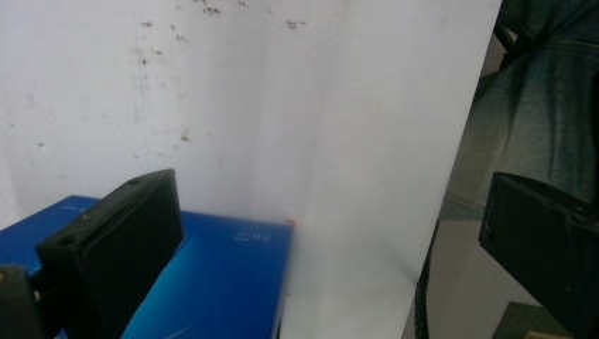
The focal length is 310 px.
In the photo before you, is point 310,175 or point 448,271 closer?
point 310,175

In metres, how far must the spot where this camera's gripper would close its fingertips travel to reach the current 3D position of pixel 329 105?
0.176

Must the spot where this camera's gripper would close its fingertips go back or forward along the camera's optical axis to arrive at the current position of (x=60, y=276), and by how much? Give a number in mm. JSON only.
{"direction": "back", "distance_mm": 56}

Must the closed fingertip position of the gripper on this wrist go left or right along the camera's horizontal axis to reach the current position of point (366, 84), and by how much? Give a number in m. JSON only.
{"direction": "right", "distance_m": 0.048}

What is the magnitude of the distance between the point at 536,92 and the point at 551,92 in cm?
1.5

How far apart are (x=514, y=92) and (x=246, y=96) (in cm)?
34.4

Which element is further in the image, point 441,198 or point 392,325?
point 392,325

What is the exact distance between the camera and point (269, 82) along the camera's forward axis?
273 millimetres

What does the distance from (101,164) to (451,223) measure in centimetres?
98.5

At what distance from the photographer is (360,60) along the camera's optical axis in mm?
261

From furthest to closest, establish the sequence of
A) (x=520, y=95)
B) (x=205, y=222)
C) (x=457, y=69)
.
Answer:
(x=520, y=95) > (x=205, y=222) > (x=457, y=69)

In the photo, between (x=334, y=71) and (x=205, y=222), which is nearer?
(x=334, y=71)

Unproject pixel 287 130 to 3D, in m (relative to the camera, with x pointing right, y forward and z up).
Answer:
(-0.012, 0.287, 0.037)

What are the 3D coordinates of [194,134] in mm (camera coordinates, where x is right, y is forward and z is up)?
(-102, 296, 34)

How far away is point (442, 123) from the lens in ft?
0.896

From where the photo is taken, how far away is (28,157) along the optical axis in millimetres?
319

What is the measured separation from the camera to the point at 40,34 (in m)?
0.275

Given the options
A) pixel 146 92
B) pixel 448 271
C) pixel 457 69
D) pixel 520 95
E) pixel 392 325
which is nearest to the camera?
pixel 457 69

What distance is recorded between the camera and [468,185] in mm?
396

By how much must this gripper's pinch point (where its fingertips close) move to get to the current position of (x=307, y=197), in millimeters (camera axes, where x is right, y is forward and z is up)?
(-2, 195, -20)

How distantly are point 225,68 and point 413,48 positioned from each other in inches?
6.37

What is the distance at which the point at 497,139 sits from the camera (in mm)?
381

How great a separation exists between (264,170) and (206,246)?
0.089 metres

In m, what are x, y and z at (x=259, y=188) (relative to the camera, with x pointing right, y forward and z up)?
(-0.041, 0.310, -0.019)

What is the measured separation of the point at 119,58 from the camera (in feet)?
0.906

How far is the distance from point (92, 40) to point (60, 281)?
0.291 m

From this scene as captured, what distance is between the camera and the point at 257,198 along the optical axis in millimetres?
314
